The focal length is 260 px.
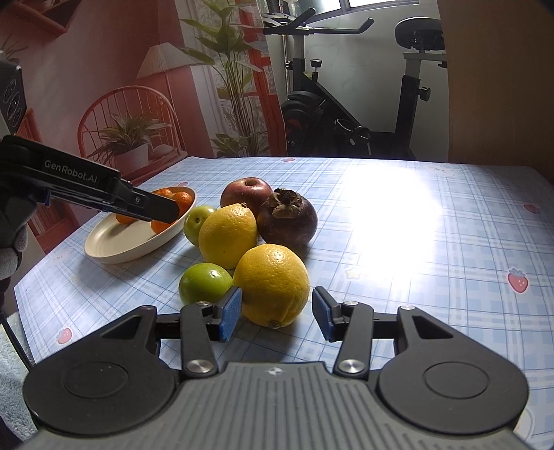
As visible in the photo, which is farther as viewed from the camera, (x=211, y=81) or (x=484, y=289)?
(x=211, y=81)

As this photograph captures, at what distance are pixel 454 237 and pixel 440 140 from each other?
1048mm

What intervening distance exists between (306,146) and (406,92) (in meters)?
0.620

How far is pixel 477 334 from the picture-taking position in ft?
0.429

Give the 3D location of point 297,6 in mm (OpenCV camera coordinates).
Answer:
(145, -1454, 1220)

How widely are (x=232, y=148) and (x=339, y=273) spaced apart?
0.991 meters

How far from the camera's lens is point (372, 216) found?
0.282 metres

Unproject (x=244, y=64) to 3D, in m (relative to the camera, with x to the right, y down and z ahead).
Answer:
(-0.133, -0.722, 0.968)

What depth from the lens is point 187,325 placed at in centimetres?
7.7

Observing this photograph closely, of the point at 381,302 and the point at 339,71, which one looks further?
the point at 339,71

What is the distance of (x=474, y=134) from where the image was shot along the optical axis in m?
0.391

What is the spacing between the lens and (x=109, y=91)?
700 millimetres

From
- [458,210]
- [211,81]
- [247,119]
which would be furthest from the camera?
[247,119]

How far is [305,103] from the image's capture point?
112.2 cm

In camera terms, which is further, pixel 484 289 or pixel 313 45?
pixel 313 45

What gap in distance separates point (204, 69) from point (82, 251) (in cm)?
87.0

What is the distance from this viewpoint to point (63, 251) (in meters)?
0.377

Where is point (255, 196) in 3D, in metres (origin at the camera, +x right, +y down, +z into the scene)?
(-0.021, -0.034, 0.272)

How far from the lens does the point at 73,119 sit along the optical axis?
0.655 metres

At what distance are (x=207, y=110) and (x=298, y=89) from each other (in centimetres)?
47.4

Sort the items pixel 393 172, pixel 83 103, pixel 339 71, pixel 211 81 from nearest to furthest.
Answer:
pixel 393 172, pixel 83 103, pixel 211 81, pixel 339 71

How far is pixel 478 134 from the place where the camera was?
1.257 feet

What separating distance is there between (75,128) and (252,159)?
2.324ft
